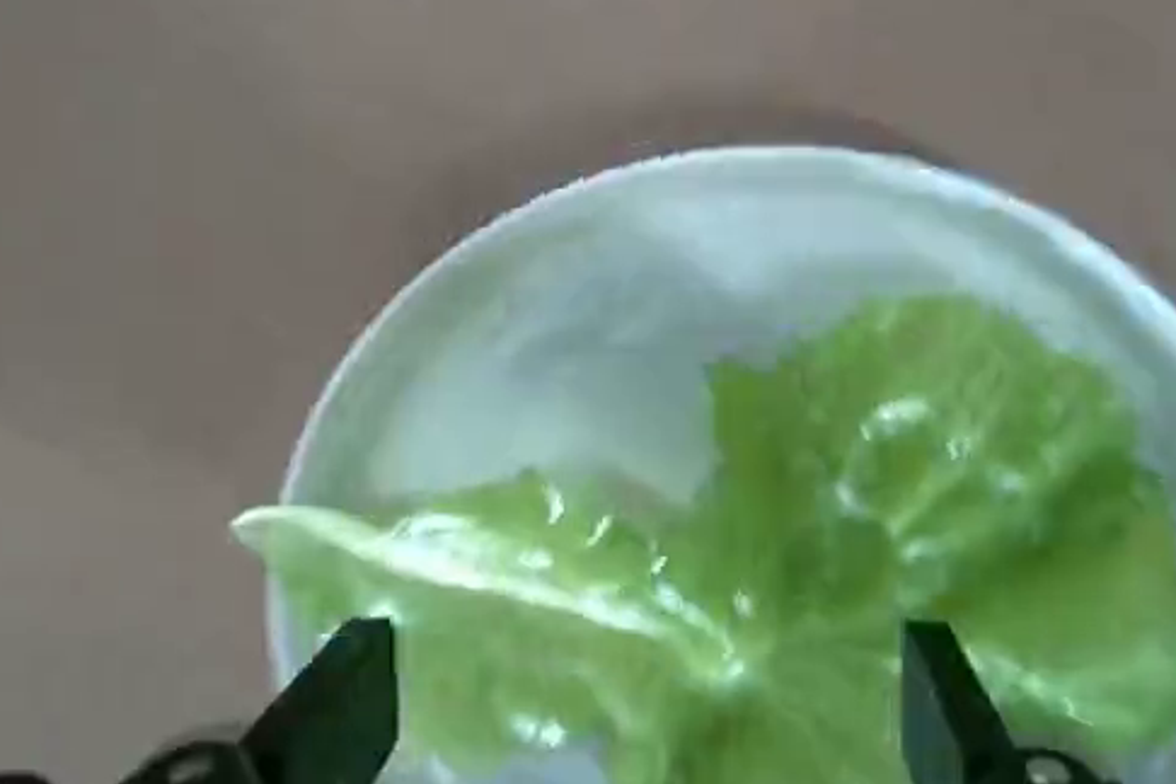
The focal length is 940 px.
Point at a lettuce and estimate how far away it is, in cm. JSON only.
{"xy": [894, 569], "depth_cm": 16.9}
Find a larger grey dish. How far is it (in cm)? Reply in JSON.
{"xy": [533, 313], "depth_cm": 17.1}
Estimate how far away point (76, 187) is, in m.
0.18
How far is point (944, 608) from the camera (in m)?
0.17
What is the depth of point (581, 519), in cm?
17.1
